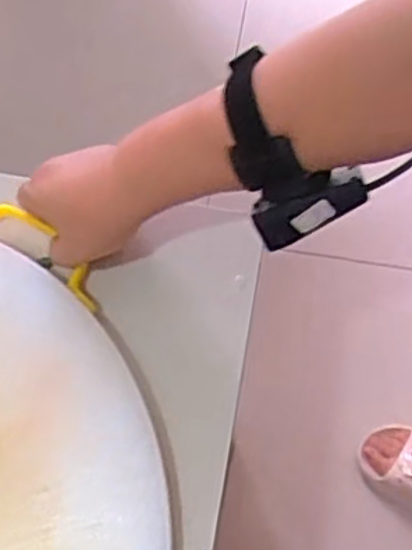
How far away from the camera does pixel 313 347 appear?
4.462 ft

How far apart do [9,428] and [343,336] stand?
3.104ft

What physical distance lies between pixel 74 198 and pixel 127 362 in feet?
0.36

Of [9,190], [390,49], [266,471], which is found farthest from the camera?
[266,471]

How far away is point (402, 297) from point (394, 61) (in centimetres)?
104.0

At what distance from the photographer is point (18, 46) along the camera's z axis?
1739 mm

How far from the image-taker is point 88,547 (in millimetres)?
459

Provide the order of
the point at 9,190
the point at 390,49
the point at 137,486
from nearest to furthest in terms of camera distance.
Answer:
the point at 390,49, the point at 137,486, the point at 9,190

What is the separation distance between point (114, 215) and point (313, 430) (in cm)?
92.8

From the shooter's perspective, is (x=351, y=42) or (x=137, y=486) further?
(x=137, y=486)

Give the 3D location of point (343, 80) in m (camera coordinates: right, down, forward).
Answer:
(0.069, -0.098, 0.388)

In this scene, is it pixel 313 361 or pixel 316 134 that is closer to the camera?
pixel 316 134

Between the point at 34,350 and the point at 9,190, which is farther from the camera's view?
the point at 9,190

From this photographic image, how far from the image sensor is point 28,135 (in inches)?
70.75

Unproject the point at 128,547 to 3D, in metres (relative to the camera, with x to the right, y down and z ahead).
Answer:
(-0.043, 0.148, 0.458)

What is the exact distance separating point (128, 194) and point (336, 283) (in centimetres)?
95.1

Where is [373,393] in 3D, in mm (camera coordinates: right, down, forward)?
(278, 193, 1354)

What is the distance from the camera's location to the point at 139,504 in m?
0.47

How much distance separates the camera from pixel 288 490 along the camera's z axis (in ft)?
4.26

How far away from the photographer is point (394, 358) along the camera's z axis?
1.36m

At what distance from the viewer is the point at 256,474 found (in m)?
1.30

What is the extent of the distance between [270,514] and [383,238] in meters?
0.48

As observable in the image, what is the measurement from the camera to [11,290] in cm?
51.8
